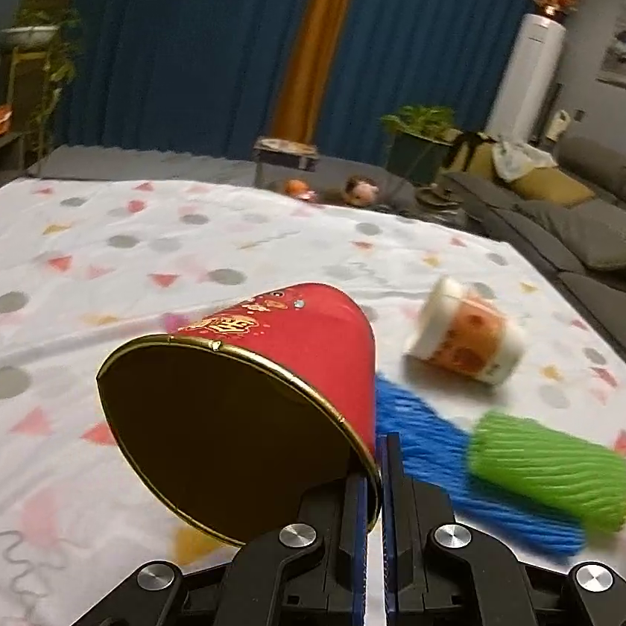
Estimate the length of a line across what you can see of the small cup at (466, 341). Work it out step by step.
Physical size: about 5.9 cm
Edges: (452, 370), (487, 301)
Size in pixels = sqrt((487 - 452)^2 + (370 - 301)^2) = 77 px
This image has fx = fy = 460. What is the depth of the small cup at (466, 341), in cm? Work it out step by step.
Depth = focal length * physical size / size in pixels = 460 * 5.9 / 77 = 35.2 cm
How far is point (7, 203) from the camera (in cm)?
39.0
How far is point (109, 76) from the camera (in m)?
2.324
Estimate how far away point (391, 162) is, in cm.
138.9
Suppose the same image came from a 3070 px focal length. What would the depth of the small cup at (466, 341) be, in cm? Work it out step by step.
Depth = focal length * physical size / size in pixels = 3070 * 5.9 / 77 = 235.2 cm
